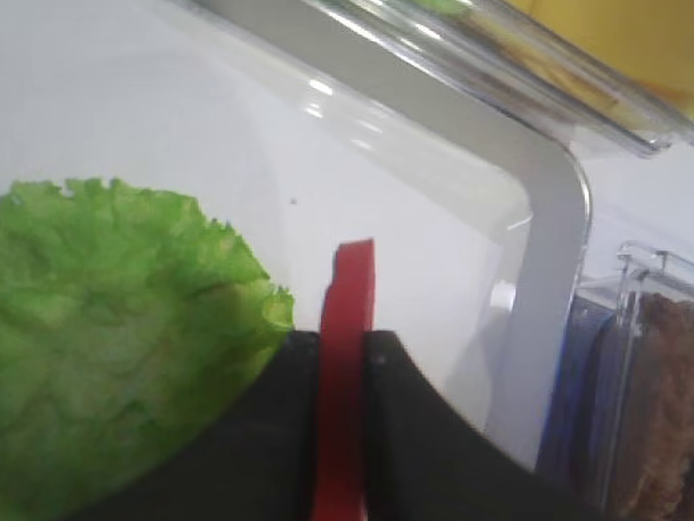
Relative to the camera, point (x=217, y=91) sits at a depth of 23 cm.
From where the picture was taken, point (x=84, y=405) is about 18 cm away.
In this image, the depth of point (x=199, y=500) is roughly 6 cm.
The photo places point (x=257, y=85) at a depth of 23 cm.
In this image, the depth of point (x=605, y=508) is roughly 22 cm.
